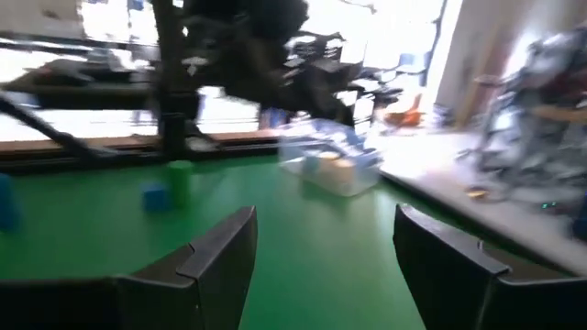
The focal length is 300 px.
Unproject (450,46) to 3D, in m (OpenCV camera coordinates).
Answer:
(1.958, -1.538, 3.814)

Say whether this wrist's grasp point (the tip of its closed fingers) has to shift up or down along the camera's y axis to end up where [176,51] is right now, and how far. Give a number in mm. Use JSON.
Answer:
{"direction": "up", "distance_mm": 208}

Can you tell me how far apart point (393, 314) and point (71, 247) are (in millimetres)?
356

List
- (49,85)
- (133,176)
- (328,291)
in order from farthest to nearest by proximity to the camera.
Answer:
(49,85) > (133,176) > (328,291)

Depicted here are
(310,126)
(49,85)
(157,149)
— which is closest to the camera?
(157,149)

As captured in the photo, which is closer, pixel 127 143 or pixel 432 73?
pixel 127 143

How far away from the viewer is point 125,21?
2546 millimetres

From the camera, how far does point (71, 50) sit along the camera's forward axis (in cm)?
237.1

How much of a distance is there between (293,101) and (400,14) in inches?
148.84

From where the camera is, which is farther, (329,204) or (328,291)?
(329,204)

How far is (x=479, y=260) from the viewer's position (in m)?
0.063

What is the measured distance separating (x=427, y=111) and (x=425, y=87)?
0.333 meters

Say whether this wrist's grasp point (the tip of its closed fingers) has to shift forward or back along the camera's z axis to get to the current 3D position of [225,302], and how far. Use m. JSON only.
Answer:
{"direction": "back", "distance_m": 0.036}

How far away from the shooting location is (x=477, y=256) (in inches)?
2.56

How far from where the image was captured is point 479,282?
0.060m

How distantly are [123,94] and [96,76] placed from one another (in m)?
0.136

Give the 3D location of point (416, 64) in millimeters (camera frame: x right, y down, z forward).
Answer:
(1520, -1301, 3827)

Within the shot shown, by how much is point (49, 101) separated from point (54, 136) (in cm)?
41.7

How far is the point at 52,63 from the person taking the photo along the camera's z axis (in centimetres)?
89.4

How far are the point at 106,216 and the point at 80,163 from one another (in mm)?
166

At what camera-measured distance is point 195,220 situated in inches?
16.00

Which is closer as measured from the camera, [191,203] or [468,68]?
[191,203]

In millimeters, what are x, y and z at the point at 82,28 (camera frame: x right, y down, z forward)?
(-1736, -1088, 2345)

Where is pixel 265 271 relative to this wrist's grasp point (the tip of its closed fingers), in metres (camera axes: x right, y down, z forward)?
(-0.048, 0.101, 0.223)

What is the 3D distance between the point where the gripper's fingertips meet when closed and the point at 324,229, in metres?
0.325

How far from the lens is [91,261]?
1.025ft

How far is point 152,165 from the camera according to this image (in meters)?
0.550
